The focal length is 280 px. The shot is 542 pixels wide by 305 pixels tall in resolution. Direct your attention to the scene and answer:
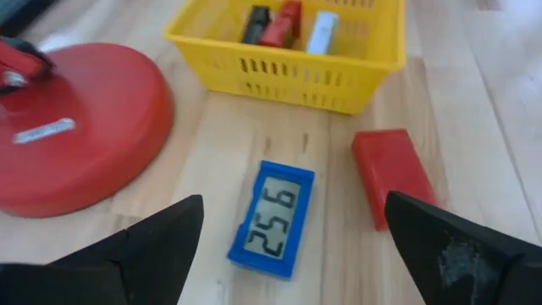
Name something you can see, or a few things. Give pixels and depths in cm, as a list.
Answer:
- yellow tray (279, 72): 17.7 cm
- number display (273, 219): 15.4 cm
- red block (395, 174): 16.2 cm

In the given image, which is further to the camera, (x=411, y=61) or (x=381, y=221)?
(x=411, y=61)

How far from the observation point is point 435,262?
0.079 metres

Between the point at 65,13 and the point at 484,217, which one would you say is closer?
the point at 484,217

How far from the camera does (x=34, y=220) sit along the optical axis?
0.173 metres

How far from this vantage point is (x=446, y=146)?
0.190 m

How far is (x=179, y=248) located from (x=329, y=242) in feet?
0.327

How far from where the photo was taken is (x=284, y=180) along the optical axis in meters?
0.167

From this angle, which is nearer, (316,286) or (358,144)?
(316,286)

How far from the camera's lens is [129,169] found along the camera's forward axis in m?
0.180

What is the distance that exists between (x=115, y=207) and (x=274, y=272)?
4.42 inches

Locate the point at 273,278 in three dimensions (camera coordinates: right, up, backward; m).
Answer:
(0.001, -0.067, -0.149)

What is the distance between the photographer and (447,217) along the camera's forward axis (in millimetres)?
81

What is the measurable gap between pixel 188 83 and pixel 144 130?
0.233 ft

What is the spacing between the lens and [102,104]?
18.9cm

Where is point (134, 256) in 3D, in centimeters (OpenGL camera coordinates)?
(-3.2, -2.3, -6.2)

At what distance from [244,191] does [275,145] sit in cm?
4.2

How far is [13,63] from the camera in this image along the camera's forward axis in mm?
151
